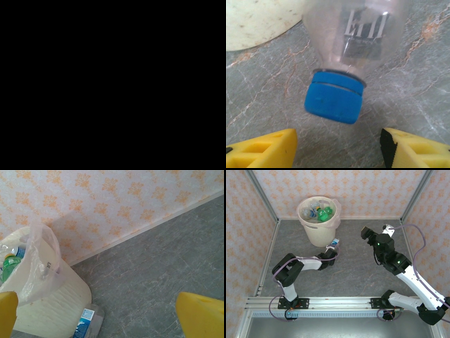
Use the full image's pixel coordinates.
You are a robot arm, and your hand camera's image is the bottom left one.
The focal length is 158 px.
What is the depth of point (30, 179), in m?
0.515
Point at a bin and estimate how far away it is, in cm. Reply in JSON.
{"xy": [53, 306], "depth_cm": 40.2}
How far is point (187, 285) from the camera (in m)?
0.415
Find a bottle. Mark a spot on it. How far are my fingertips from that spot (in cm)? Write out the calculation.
Where the fingertips would meet: pixel (97, 299), depth ≈ 9.3 cm
Bottle: pixel (88, 324), depth ≈ 43.3 cm
Forward = object depth − fingertip depth = 43.3 − 9.3 = 34.0 cm
Right of the fingertips ≈ -2.6 cm
Down from the fingertips ≈ 19.6 cm
Total distance = √(forward² + right² + down²) = √(34.0² + (-2.6)² + 19.6²) = 39.3 cm
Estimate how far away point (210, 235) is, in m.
0.471
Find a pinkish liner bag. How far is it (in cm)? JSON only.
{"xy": [41, 261], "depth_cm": 34.1}
